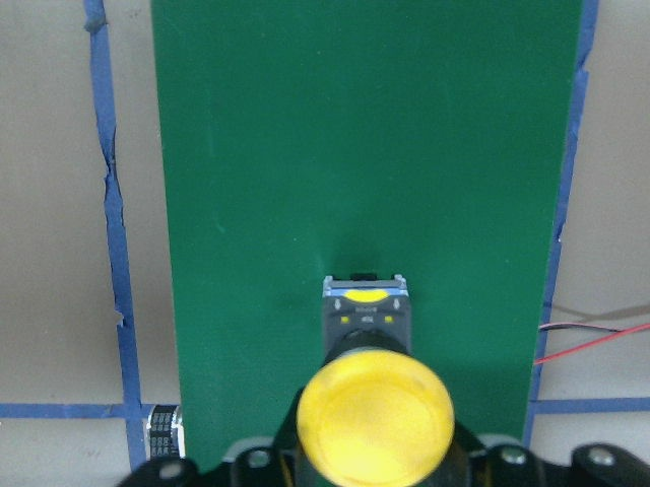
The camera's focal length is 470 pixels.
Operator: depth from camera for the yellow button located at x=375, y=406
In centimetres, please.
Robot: ~13.1 centimetres
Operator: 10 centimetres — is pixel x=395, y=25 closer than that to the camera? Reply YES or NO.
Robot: NO
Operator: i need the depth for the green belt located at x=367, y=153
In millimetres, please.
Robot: ~176 millimetres
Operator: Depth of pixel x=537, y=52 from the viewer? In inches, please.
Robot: ~6.7 inches
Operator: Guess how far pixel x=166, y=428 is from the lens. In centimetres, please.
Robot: ~23.9 centimetres
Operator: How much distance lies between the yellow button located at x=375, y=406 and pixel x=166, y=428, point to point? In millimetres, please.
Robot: ~152 millimetres
